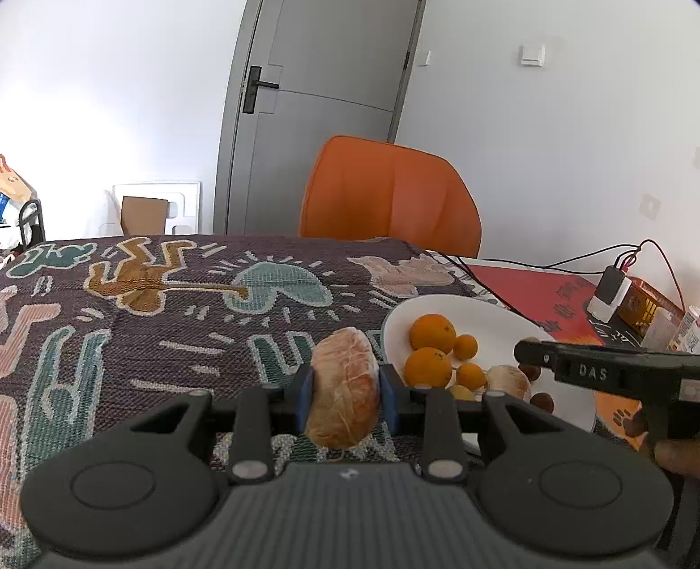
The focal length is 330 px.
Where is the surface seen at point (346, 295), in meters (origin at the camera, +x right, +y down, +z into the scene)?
(-0.004, 0.012, 0.369)

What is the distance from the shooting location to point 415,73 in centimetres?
146.4

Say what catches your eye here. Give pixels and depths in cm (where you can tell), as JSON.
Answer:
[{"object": "peeled pomelo segment", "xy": [346, 388], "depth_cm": 12.4}, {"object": "white plate", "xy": [563, 388]}, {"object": "patterned tablecloth", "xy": [129, 334], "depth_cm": 23.5}]

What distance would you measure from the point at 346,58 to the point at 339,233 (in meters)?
1.208

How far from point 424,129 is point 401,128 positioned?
0.697ft

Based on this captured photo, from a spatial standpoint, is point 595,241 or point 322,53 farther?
point 322,53

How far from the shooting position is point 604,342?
42.7cm

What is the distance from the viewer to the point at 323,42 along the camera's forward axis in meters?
1.304

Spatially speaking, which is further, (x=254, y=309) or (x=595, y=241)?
(x=595, y=241)

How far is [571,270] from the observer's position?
0.797 m

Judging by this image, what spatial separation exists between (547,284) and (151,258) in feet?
2.243

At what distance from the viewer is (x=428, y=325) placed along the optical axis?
28.3 cm

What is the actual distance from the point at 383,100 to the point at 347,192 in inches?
45.05

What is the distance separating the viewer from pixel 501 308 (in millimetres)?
340

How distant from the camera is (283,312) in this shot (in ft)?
1.055

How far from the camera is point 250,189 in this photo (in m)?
1.564

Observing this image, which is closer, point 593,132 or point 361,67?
point 593,132

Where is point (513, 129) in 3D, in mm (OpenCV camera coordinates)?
(559, -535, 954)
